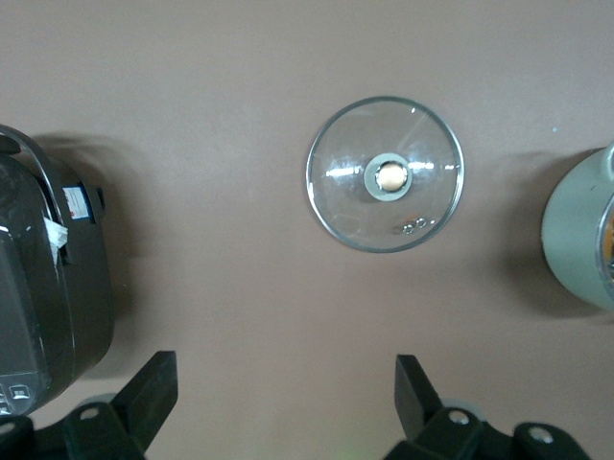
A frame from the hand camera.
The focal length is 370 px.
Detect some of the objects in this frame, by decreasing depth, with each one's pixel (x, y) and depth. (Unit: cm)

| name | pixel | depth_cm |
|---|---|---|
| glass pot lid | [385, 173] | 53.4 |
| light green pot | [577, 234] | 48.4 |
| black rice cooker | [57, 318] | 45.9 |

